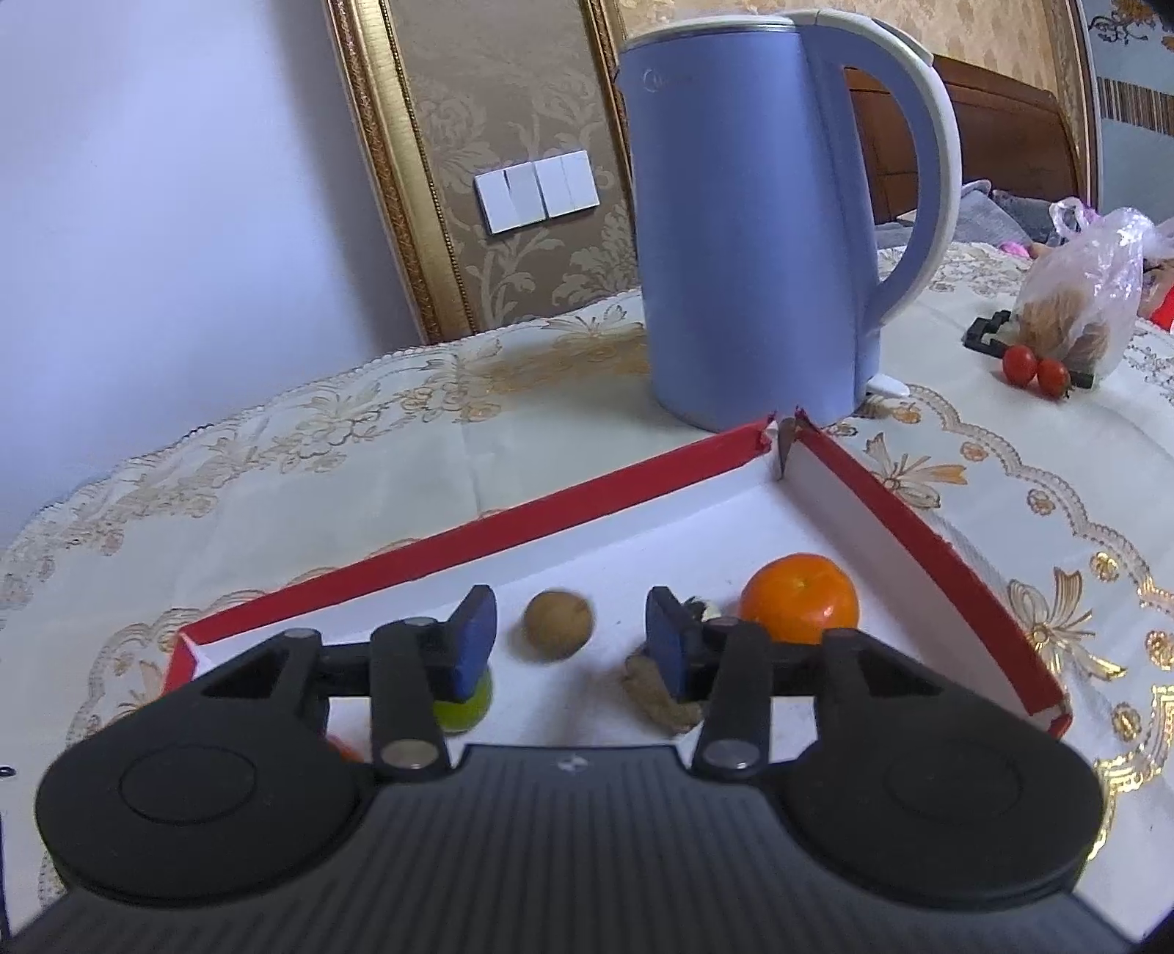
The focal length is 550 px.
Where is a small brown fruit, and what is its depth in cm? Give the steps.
Location: (558, 626)
Endpoints: (522, 633), (594, 615)
Apparent size = √((594 - 522)² + (633 - 615)²) = 74 px
True size ≈ 2.8 cm
Distance = focal length × true size / apparent size = 550 × 2.8 / 74 = 20.8 cm
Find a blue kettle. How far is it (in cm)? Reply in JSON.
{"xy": [764, 221], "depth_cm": 23.5}
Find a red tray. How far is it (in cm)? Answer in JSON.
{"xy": [514, 525], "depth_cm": 23.4}
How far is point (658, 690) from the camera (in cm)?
16.5
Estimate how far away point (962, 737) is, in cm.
5.3
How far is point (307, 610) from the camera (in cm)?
22.3
